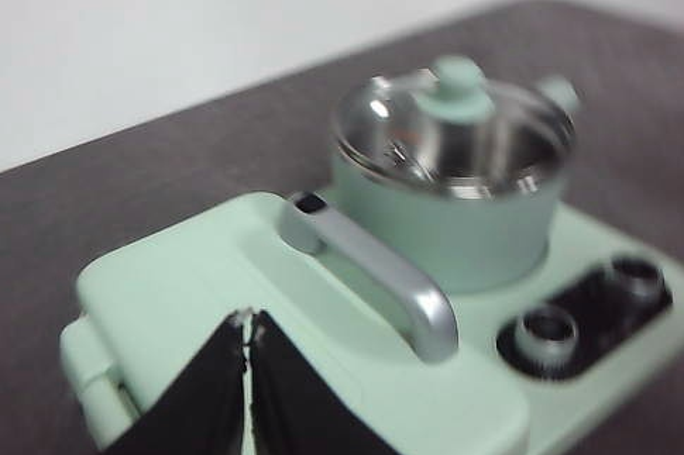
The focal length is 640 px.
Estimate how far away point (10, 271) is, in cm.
57.3
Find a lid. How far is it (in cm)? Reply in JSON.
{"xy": [444, 130], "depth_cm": 43.0}
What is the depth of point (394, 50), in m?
0.91
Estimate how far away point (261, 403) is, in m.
0.10
